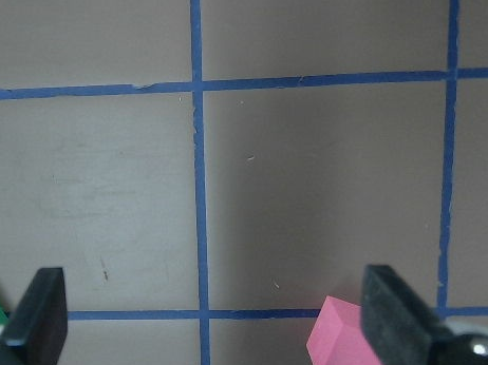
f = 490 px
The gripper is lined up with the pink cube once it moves 136 mm right and 207 mm down.
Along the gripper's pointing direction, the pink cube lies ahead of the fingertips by 257 mm.
